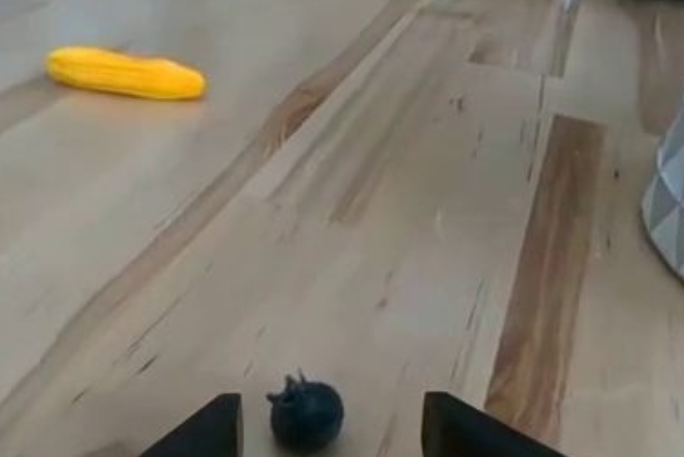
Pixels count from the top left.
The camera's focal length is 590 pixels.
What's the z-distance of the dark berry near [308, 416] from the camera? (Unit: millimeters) 116mm
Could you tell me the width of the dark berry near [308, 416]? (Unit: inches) 0.6in
